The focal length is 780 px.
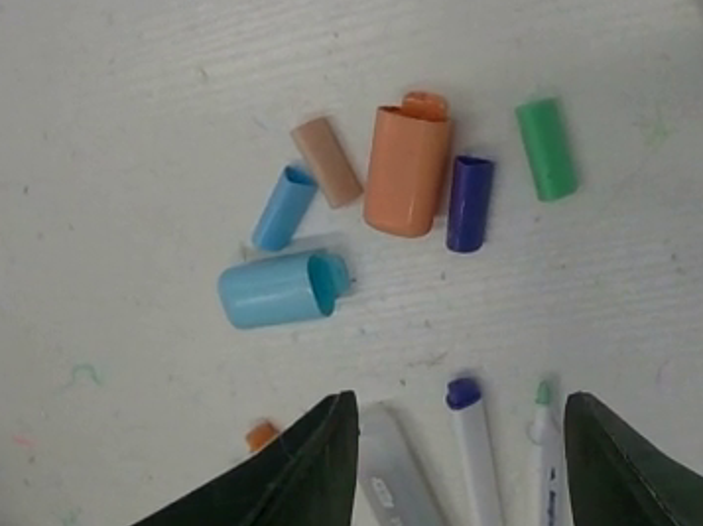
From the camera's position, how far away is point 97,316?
0.341m

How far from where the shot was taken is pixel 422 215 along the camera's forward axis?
24.7cm

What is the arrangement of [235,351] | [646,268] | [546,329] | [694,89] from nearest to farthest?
[694,89] → [646,268] → [546,329] → [235,351]

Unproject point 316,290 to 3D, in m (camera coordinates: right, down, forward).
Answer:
(-0.011, 0.009, 0.273)

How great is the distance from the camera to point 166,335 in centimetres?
32.9

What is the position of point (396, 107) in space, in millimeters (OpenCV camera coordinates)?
(15, -50, 250)

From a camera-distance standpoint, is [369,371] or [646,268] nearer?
[646,268]

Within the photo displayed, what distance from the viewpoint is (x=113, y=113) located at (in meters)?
0.305

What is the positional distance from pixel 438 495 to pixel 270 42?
0.177 m

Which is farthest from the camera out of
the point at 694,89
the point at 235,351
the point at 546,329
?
the point at 235,351

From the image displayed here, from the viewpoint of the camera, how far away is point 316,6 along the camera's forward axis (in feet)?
0.844

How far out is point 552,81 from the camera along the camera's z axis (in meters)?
0.232

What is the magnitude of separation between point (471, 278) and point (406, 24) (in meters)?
0.086

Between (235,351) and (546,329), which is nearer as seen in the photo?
(546,329)

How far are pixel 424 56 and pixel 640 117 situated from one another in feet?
0.233

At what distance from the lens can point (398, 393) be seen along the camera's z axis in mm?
291

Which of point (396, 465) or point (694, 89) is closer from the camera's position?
point (694, 89)

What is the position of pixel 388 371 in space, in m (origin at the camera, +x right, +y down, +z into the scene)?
(0.015, 0.040, 0.290)

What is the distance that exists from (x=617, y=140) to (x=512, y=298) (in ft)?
0.210

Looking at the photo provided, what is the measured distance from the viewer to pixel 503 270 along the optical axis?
0.847 ft

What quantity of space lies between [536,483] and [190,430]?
151 millimetres

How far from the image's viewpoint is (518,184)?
0.808ft

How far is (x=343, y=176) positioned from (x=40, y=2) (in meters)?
0.135
